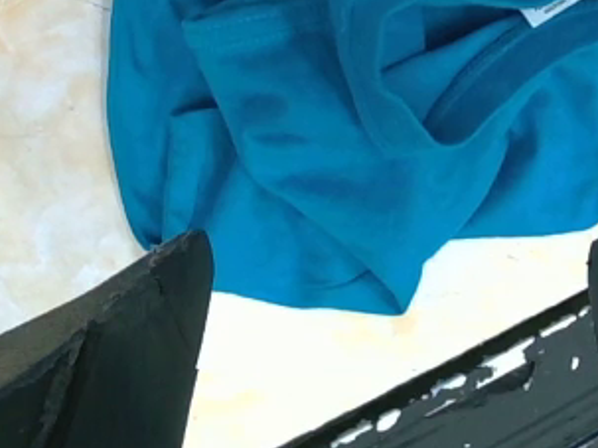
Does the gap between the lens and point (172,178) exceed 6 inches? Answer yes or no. yes
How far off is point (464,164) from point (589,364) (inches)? Going straight from point (589,364) to point (464,164) covers 5.5 inches.
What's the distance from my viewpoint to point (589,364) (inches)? The range from the camera to point (589,364) is 14.4 inches.
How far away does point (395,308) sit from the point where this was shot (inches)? Looking through the camera, point (395,308) is about 12.3 inches away.
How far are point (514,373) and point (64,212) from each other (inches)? A straight line from point (514,373) to point (64,212) would be 8.3 inches long.
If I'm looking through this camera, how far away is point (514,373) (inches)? The camera is separated from point (514,373) by 14.1 inches.
